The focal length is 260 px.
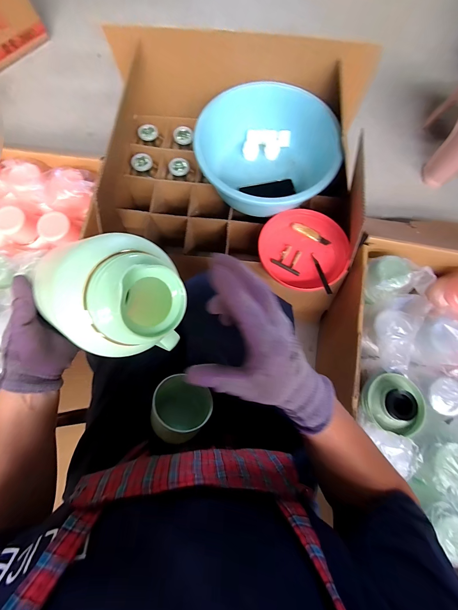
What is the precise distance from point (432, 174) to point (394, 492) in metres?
1.21

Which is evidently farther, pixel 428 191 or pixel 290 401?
pixel 428 191

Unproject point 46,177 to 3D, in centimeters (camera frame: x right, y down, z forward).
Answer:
(-47.0, -33.0, 67.9)

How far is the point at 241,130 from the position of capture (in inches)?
29.85

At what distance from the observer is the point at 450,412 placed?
61.3 cm

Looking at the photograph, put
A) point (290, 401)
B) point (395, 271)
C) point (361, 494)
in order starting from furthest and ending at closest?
point (395, 271)
point (361, 494)
point (290, 401)

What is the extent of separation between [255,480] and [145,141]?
94.2 cm

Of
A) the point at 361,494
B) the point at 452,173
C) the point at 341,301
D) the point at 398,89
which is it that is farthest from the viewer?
the point at 398,89

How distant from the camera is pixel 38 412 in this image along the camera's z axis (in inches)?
12.60

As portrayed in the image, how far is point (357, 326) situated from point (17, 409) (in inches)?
25.19

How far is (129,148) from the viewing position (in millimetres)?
807

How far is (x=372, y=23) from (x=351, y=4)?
13.5cm

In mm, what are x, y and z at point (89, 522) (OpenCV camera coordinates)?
(-118, 185, 223)

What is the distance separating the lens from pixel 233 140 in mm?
763

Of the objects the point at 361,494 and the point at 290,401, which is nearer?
the point at 290,401

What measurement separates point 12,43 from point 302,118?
1.27m

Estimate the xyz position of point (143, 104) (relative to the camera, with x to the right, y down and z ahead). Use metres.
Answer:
(-0.257, -0.602, 0.792)

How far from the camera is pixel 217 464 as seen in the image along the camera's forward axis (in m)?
0.29

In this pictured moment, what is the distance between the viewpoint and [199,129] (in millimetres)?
670

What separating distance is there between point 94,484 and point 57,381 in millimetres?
141

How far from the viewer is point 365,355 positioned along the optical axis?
2.262 feet

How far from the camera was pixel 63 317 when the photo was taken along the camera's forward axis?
0.823 ft
